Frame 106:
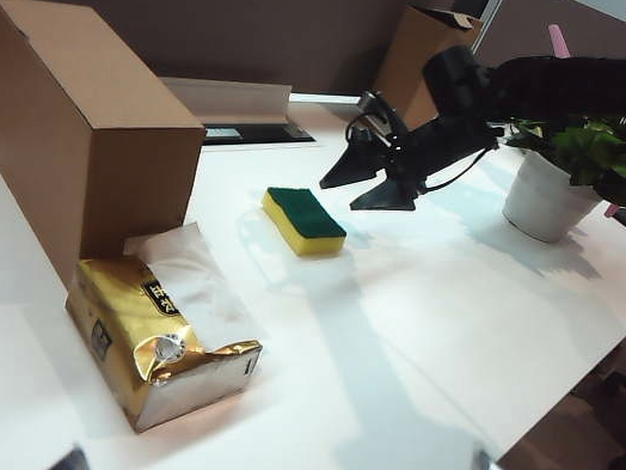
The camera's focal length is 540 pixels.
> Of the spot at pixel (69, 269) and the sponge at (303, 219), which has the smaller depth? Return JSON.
{"estimate": "spot at pixel (69, 269)"}
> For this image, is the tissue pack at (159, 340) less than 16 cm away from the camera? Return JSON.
{"estimate": false}
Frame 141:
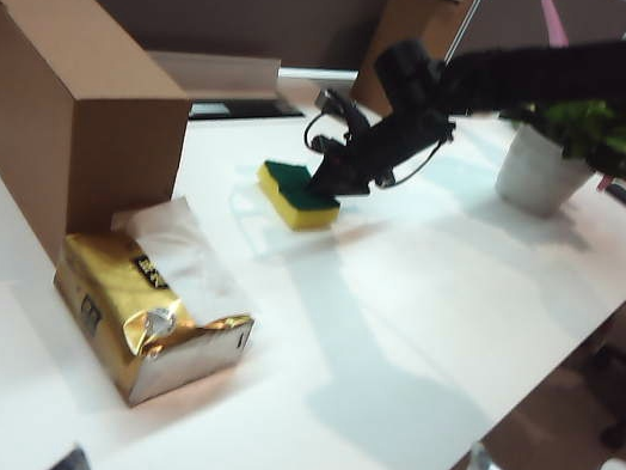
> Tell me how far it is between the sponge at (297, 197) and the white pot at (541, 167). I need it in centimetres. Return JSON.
{"estimate_cm": 47.3}
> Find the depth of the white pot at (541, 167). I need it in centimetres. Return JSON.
{"estimate_cm": 90.6}
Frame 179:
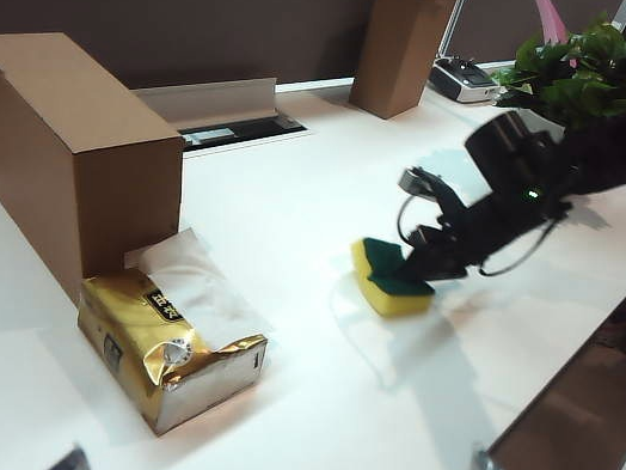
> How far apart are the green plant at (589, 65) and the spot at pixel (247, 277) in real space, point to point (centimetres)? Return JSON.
{"estimate_cm": 65.0}
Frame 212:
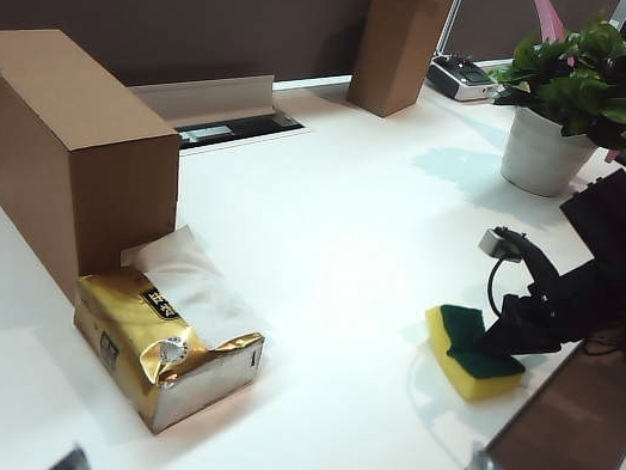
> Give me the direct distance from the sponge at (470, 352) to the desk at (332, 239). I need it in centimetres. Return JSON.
{"estimate_cm": 23.5}
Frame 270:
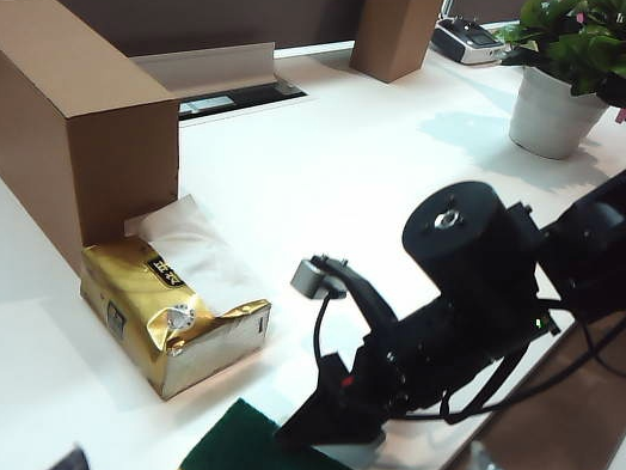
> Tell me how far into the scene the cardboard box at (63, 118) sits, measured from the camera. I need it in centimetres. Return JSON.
{"estimate_cm": 39.8}
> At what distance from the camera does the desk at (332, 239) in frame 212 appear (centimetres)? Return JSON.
{"estimate_cm": 69.8}
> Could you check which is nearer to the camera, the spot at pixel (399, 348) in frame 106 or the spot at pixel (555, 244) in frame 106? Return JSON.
{"estimate": "spot at pixel (399, 348) in frame 106"}
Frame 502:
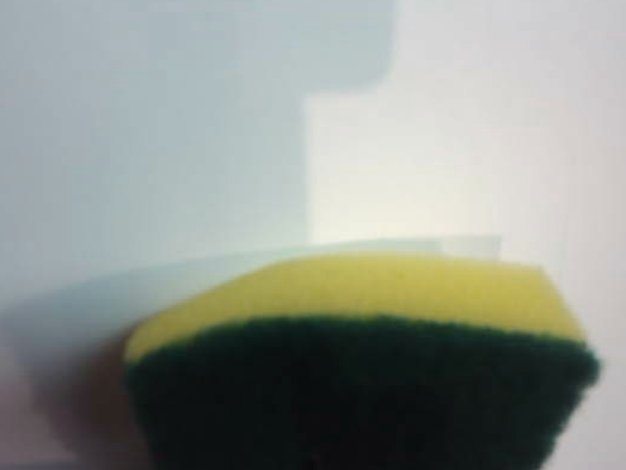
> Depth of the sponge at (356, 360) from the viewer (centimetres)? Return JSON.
{"estimate_cm": 7.4}
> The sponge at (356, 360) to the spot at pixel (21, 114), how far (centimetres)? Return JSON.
{"estimate_cm": 5.6}
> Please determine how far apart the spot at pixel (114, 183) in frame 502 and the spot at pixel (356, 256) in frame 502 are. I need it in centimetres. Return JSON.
{"estimate_cm": 4.1}
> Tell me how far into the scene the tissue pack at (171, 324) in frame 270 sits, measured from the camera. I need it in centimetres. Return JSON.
{"estimate_cm": 41.1}
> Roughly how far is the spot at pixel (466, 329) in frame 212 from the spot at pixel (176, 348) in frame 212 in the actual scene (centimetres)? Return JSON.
{"estimate_cm": 30.1}
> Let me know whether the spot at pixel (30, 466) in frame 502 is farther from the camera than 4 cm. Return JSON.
{"estimate": true}
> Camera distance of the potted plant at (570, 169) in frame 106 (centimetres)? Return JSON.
{"estimate_cm": 85.5}
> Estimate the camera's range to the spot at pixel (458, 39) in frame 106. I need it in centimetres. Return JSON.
{"estimate_cm": 100.7}
